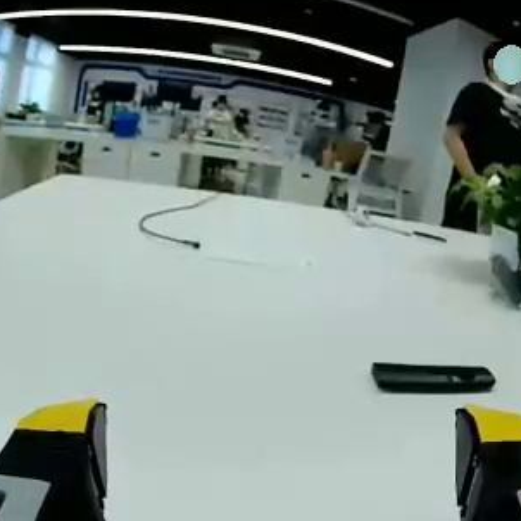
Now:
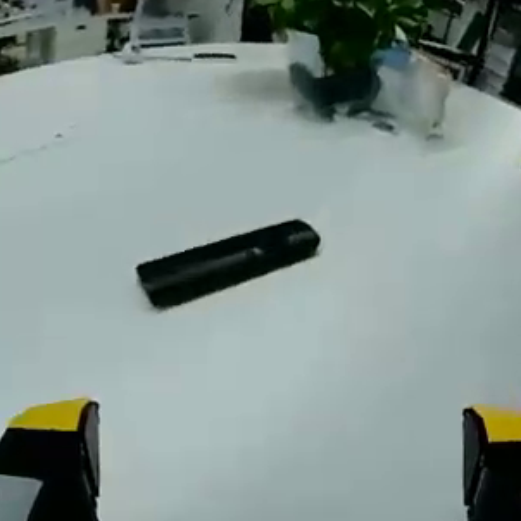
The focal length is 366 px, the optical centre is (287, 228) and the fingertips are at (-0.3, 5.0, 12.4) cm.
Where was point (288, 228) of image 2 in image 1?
[477, 371]
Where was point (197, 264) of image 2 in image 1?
[414, 374]
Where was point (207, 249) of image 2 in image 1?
[422, 367]
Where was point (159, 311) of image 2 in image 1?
[383, 398]
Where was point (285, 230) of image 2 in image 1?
[474, 371]
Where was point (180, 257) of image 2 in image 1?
[402, 367]
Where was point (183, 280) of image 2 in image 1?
[403, 382]
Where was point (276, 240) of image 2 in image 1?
[468, 376]
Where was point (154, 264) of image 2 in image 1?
[384, 365]
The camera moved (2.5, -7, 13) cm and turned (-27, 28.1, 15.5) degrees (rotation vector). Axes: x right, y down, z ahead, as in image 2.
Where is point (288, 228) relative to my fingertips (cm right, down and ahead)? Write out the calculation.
Match in image 1: (477, 371)
Lens distortion: too large to triangulate
Estimated depth ~ 31.2 cm
Right of the camera = (x - centre x) * depth / focal length = (288 - 287) * 31.2 / 366 = 0.1 cm
Down from the camera = (y - centre y) * depth / focal length = (228 - 228) * 31.2 / 366 = 0.0 cm
Offset = (right, down, depth) - fingertips = (0.1, 0.0, 31.2) - (-0.3, 5.0, 12.4) = (0.4, -5.0, 18.8) cm
Would the fingertips close on that exact spot? no
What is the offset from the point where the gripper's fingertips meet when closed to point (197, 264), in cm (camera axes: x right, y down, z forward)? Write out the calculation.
Match in image 1: (414, 374)
Lens distortion: too large to triangulate
Estimated depth ~ 26.3 cm
Right of the camera ~ -6.6 cm
Down from the camera ~ 2.7 cm
Offset = (right, down, depth) - fingertips = (-6.6, 2.7, 26.3) - (-0.3, 5.0, 12.4) = (-6.3, -2.3, 13.9) cm
Would the fingertips close on that exact spot? no
